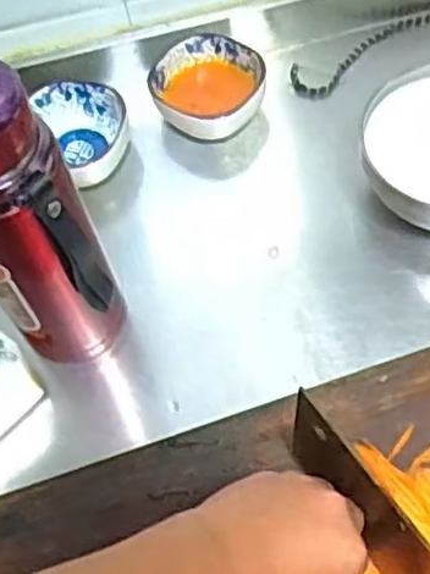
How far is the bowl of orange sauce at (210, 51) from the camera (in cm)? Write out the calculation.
Opposite edges: (147, 84), (265, 84)
Actual span ~ 10.3 cm
Apparent span = 265 - 147 = 118 px
Focal length ~ 780 px
Distance from the camera = focal length * actual span / apparent span = 780 * 10.3 / 118 = 68.1 cm
